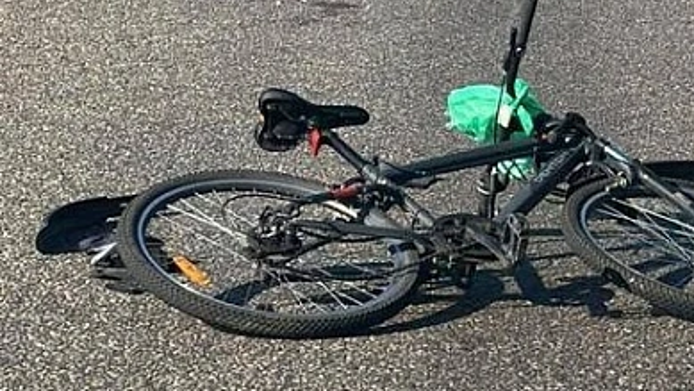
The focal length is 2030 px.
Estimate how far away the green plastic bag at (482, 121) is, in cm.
507.0
